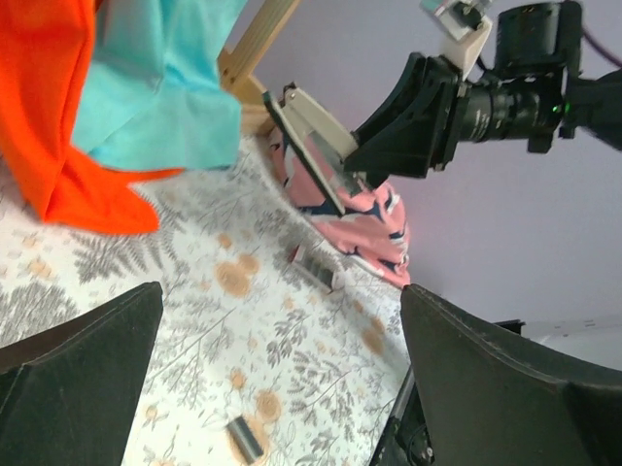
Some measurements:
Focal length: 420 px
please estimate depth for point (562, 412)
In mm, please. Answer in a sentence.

The z-distance from the camera to point (562, 412) is 65 mm.

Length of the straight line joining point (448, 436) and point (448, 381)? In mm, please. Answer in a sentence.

The 3D distance between point (448, 436) and point (448, 381) comes to 14 mm.

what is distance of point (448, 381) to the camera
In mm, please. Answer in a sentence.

The distance from the camera to point (448, 381) is 107 mm.

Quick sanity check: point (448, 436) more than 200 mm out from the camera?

No

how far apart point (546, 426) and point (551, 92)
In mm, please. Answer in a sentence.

distance from point (546, 426) to point (551, 92) is roughly 400 mm

